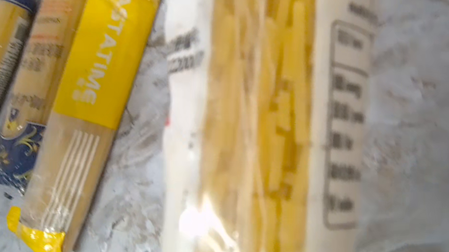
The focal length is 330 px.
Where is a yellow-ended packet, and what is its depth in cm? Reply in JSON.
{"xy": [104, 59], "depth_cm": 33.2}
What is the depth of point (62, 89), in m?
0.341
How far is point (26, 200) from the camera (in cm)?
31.4
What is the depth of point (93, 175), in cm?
31.6
